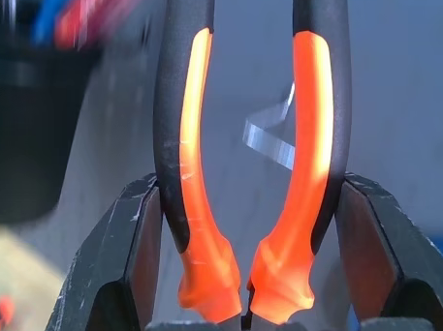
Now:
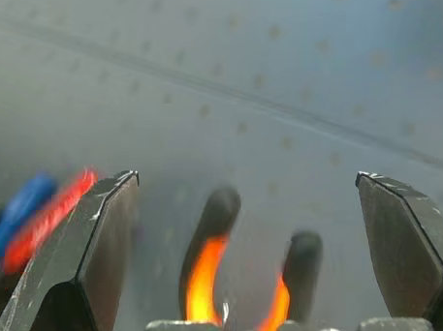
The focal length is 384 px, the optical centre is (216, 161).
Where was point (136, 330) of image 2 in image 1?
hidden
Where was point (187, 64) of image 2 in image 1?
out of view
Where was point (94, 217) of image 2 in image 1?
on the gripper
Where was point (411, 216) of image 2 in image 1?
on the gripper
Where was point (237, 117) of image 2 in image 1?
out of view
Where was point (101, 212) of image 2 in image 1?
on the gripper
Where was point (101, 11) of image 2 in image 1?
out of view
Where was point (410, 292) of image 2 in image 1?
on the gripper
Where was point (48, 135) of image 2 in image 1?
out of view
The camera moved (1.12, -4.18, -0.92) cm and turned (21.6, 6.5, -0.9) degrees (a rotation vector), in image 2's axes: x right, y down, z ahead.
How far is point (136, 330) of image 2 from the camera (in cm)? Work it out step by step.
Match in image 1: hidden, so can't triangulate
Estimated depth ~ 23.9 cm
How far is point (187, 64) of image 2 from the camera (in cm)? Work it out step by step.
Match in image 1: out of view, so can't triangulate
Estimated depth ~ 21.7 cm
